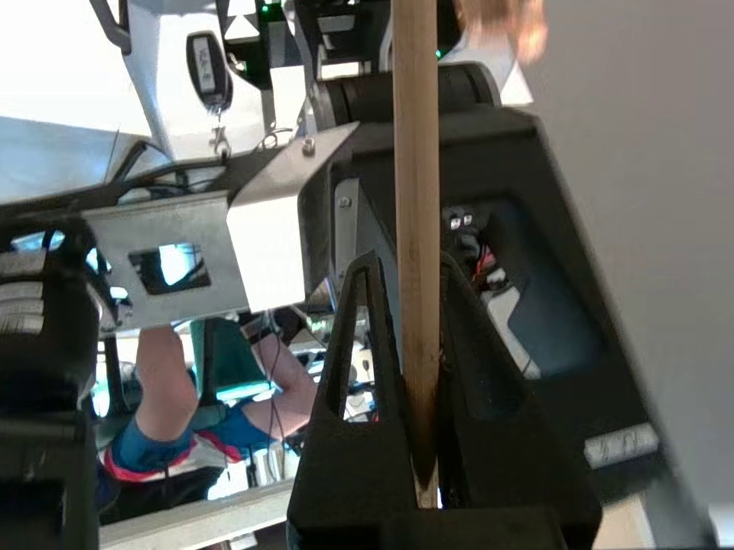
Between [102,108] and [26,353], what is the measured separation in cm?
86.9

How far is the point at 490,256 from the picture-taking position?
495 millimetres

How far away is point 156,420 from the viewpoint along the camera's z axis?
1239 millimetres

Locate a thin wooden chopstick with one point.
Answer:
[416, 228]

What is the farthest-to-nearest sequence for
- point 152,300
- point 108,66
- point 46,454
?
point 108,66
point 152,300
point 46,454

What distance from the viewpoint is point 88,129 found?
1.055m

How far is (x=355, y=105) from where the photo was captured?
451 mm

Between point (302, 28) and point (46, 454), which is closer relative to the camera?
point (46, 454)

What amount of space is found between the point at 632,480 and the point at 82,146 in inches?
47.48

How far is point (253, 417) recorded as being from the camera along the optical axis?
167.5cm

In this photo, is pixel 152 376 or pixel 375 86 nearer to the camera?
pixel 375 86

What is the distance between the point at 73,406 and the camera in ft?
1.064

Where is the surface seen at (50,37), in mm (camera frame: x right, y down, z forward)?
(-553, -415, 849)

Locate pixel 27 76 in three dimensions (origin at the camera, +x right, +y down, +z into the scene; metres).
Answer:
(-0.634, -0.371, 0.903)

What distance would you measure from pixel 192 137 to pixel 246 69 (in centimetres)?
13.5

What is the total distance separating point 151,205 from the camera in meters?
0.342

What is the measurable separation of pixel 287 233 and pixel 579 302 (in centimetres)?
21.3

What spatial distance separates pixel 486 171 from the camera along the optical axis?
376mm
